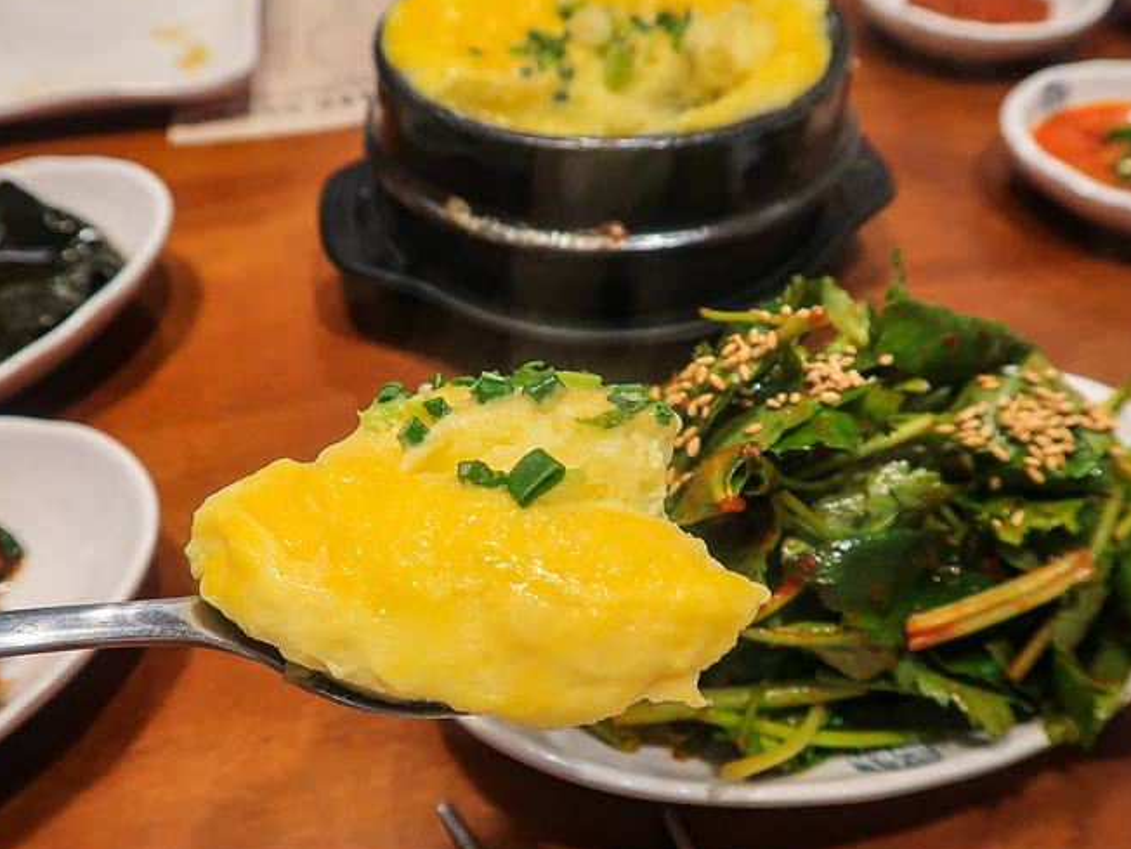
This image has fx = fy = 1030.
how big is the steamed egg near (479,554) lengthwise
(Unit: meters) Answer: 0.095
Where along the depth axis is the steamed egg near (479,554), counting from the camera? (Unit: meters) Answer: 0.169
